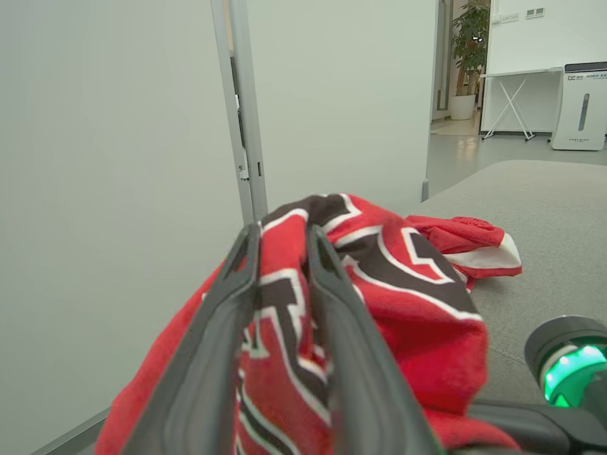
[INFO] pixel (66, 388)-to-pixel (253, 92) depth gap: 0.156 m
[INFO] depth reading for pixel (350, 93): 0.910 m
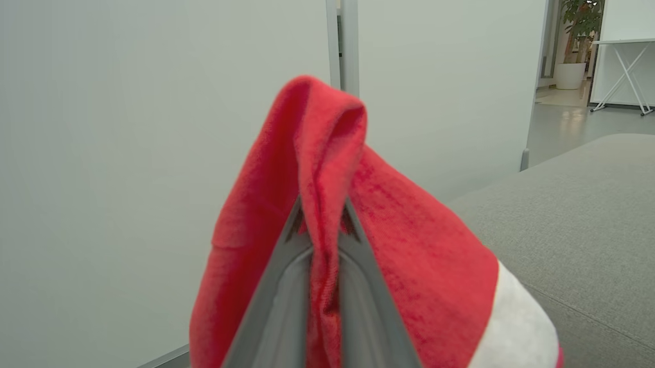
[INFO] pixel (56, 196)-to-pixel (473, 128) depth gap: 0.595 m
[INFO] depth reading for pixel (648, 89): 2.685 m
